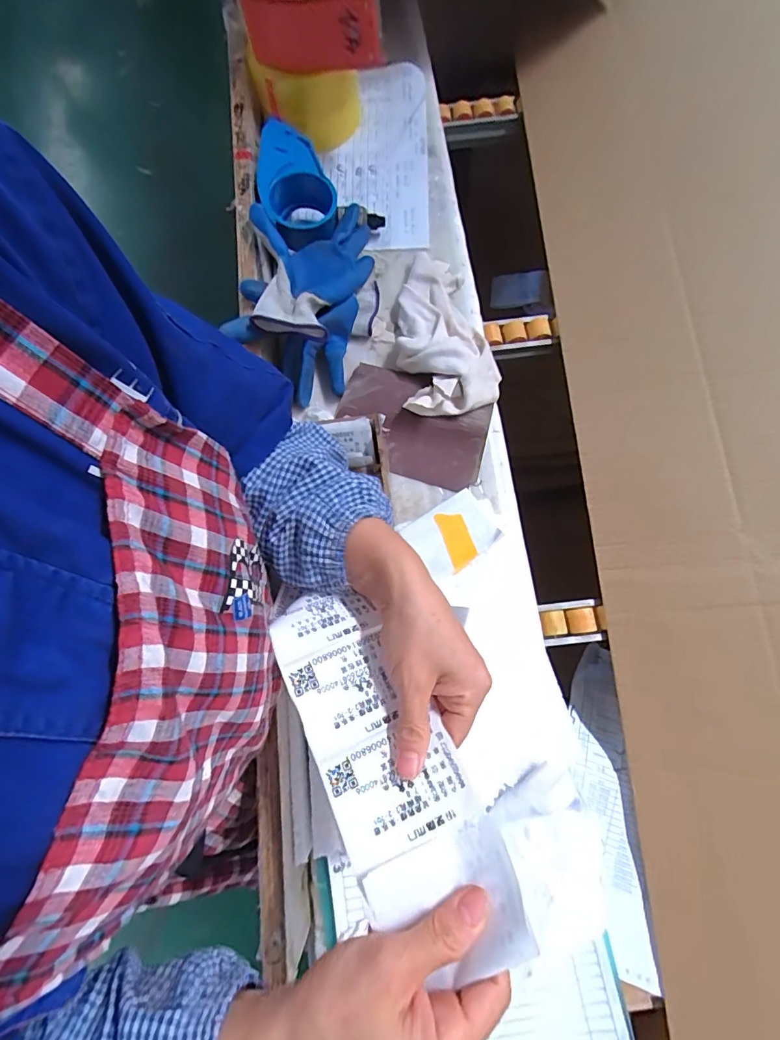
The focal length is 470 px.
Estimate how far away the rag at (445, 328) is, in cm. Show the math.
Edges: (417, 252), (479, 408)
Physical span ≈ 18.2 cm
Span in pixels = sqrt((479 - 417)^2 + (408 - 252)^2) = 168 px
Depth = focal length * physical span / span in pixels = 470 * 18.2 / 168 = 50.9 cm
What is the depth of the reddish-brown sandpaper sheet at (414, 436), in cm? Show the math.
Edges: (339, 401), (484, 449)
Physical span ≈ 16.2 cm
Span in pixels = sqrt((484 - 339)^2 + (449 - 401)^2) = 153 px
Depth = focal length * physical span / span in pixels = 470 * 16.2 / 153 = 49.8 cm
